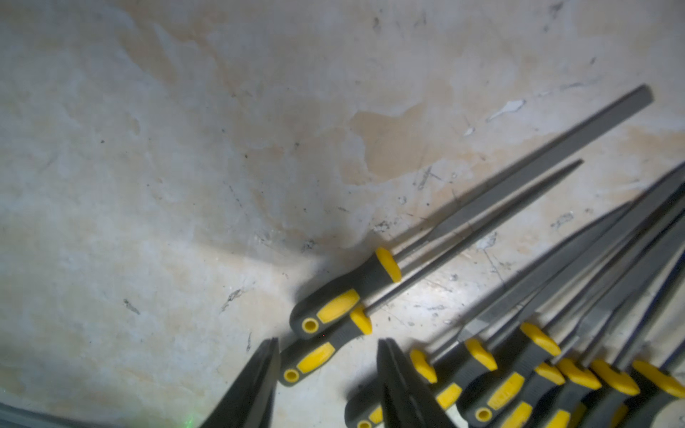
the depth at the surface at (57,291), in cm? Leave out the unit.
15
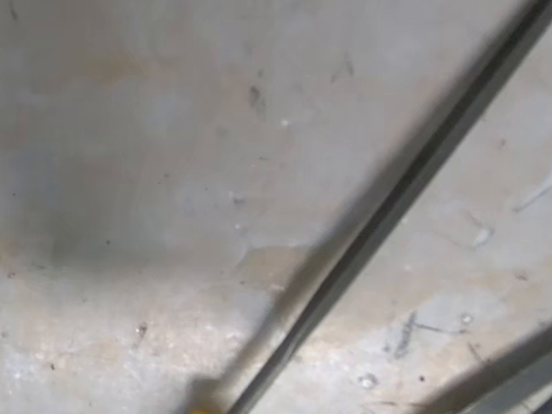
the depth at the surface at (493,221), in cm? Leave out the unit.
14
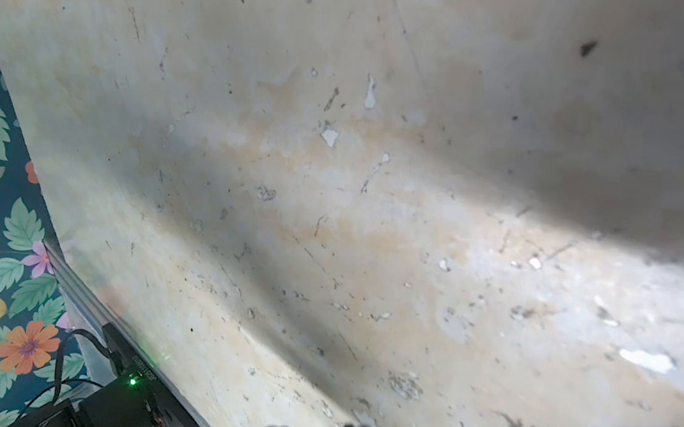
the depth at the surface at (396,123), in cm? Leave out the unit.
13
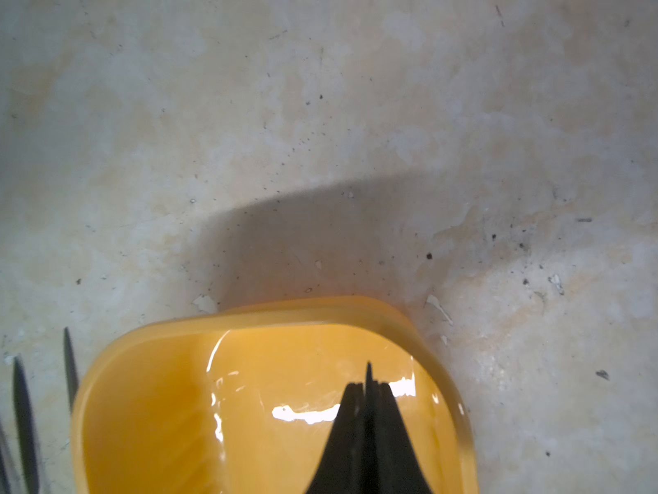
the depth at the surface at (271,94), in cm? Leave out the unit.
17
